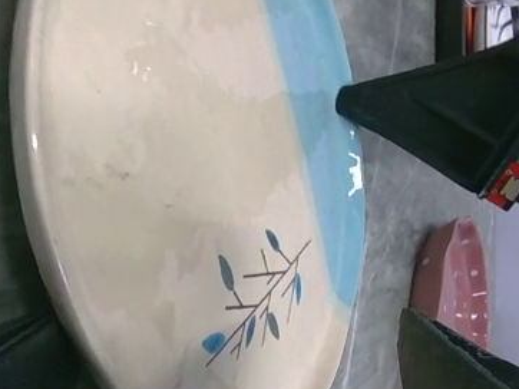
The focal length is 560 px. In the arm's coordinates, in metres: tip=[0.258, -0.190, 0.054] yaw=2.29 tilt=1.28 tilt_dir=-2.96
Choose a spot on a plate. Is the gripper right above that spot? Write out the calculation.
Plate: at (188, 161)
Going straight down, the gripper lands at: (156, 316)
Gap right in the image ≈ 0.013 m
Gap up in the image ≈ 0.048 m
Image right, in the arm's axes = (cos(yaw), sin(yaw)) = (cos(2.29), sin(2.29)) = (-0.659, 0.752)
Image up, in the arm's axes = (-sin(yaw), cos(yaw)) = (-0.752, -0.659)
Move = gap right × image right + gap up × image up = 0.013 × (-0.659, 0.752) + 0.048 × (-0.752, -0.659) = (-0.045, -0.022) m
Goal = tip + move = (0.258, -0.190) + (-0.045, -0.022) = (0.213, -0.212) m
Length of the move = √((-0.045)² + (-0.022)²) = 0.050 m
Lined up (within 0.02 m)? 0.050 ≥ 0.02, so no
